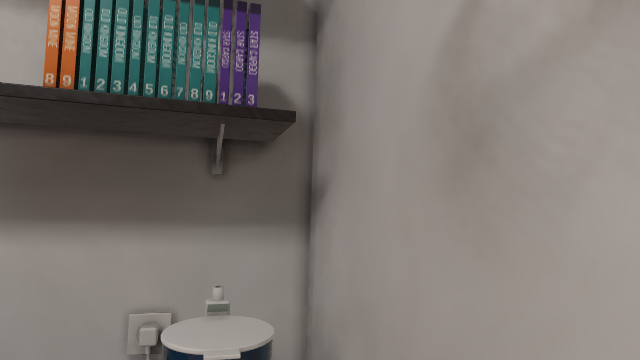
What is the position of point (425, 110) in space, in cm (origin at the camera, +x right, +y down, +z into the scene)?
(12.4, -8.2, 47.6)

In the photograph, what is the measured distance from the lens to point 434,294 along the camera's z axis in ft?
1.440

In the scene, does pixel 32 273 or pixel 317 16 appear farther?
pixel 317 16

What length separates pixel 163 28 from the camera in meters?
0.666

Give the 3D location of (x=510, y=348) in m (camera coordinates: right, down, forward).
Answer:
(0.155, 0.137, 0.329)

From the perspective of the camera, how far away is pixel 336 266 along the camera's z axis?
2.492ft

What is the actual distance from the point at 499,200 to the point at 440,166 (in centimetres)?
9.9

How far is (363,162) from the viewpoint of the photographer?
0.655 meters

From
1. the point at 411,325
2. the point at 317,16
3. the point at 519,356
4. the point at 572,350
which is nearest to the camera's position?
the point at 572,350

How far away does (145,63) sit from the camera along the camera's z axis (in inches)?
25.83

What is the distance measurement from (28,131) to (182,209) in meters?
0.334

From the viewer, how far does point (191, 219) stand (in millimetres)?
886

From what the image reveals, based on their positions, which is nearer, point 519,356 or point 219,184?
point 519,356

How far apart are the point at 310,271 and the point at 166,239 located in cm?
32.6

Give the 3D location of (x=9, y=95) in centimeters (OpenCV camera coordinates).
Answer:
(-44.4, -12.1, 57.9)

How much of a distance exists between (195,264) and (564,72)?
0.787m

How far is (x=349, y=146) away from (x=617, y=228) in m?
0.500

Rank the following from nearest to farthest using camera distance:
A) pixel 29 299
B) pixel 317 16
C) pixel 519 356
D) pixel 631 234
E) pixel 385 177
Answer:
pixel 631 234 → pixel 519 356 → pixel 385 177 → pixel 29 299 → pixel 317 16

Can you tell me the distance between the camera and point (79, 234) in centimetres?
82.5

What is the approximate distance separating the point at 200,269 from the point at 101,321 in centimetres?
21.6

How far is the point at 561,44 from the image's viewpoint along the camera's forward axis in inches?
11.63

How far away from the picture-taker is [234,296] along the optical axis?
0.903 metres

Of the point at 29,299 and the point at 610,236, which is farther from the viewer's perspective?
the point at 29,299
